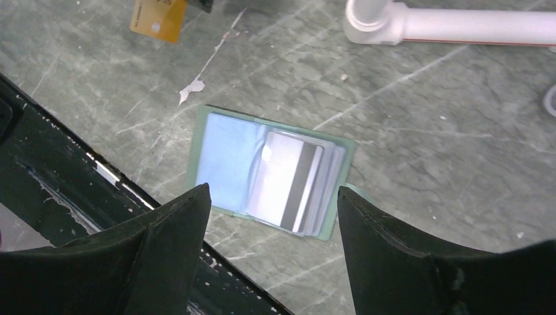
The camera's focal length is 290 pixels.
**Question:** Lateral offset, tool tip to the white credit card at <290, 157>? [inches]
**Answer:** 0.5 in right, approximately.

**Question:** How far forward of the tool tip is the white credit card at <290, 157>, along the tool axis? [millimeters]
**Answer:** Looks like 89 mm.

